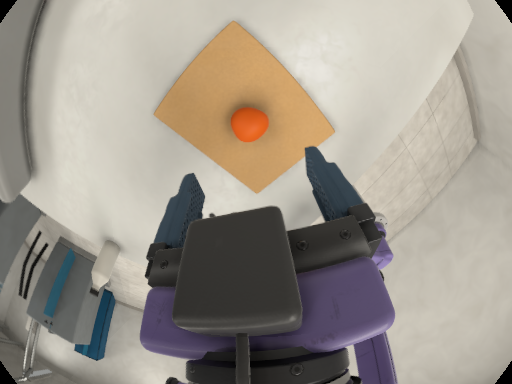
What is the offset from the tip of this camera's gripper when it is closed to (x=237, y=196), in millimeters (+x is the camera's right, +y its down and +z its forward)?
(-39, 27, 271)

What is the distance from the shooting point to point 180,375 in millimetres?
3389

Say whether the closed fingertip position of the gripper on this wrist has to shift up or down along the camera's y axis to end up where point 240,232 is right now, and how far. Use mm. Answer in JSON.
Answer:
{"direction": "down", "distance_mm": 28}

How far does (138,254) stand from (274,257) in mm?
741

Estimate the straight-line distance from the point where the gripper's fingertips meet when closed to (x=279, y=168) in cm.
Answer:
22.9

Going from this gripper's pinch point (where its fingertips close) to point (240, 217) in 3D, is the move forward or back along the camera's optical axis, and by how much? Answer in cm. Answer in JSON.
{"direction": "back", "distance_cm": 10.2}

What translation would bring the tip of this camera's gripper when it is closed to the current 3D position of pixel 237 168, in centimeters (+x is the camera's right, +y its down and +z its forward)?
(-3.4, -3.1, 21.5)

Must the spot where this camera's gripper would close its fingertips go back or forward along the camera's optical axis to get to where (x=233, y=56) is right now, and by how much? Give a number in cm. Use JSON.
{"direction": "forward", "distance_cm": 8.0}

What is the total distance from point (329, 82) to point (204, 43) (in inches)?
8.91

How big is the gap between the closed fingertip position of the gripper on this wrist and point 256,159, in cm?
21.0

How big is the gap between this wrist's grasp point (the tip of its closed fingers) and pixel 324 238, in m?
0.102

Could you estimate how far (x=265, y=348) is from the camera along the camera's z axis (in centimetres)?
4.1

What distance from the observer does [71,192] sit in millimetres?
381

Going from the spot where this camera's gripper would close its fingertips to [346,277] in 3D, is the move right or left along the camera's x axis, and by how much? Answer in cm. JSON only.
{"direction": "right", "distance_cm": 3.4}

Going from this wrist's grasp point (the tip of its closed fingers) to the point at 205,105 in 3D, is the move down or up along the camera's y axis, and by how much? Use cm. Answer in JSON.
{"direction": "up", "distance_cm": 13.3}

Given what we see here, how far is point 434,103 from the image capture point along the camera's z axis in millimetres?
1026

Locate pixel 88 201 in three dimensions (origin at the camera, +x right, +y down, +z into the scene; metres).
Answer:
(-0.522, 0.030, 0.408)

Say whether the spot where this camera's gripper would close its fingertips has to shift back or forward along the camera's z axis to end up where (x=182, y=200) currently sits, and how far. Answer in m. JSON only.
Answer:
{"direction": "back", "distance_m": 0.033}

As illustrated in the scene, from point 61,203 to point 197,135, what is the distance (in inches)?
24.62

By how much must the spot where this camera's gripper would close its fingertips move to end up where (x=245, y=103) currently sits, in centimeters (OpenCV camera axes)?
(-1.4, -13.5, 13.3)
